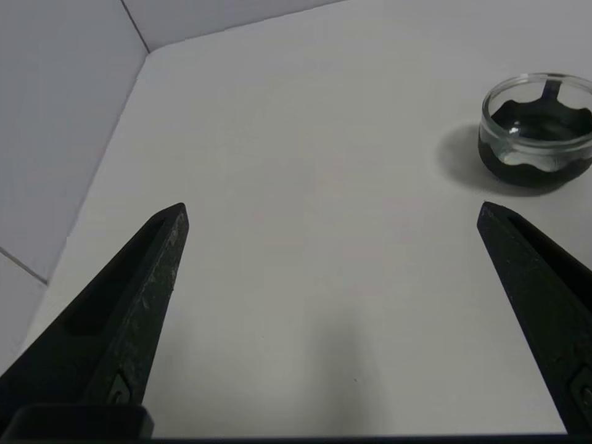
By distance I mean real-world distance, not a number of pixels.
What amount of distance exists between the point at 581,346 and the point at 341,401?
0.164 metres

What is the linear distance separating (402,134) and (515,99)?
0.089 meters

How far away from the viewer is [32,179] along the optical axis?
33.2 centimetres

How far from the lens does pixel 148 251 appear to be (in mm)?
97

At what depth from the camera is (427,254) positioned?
0.262 m

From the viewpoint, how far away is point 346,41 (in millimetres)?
462

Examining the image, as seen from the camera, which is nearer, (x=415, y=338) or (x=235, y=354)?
(x=415, y=338)

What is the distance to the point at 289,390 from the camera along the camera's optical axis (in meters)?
0.230

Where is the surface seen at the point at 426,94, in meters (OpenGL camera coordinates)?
(0.122, 0.119, -0.367)

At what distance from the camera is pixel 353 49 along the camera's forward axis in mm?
447

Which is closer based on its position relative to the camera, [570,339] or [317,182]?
[570,339]

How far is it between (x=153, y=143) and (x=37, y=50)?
0.128m

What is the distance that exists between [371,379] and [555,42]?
363 mm

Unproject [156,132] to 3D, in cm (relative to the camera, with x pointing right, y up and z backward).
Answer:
(-15.3, 9.8, -43.6)

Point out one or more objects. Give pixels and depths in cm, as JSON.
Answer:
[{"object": "black handle", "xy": [546, 128], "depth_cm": 28.3}]

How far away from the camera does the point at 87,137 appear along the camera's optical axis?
0.412 meters

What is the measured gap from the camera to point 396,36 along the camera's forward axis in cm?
44.5
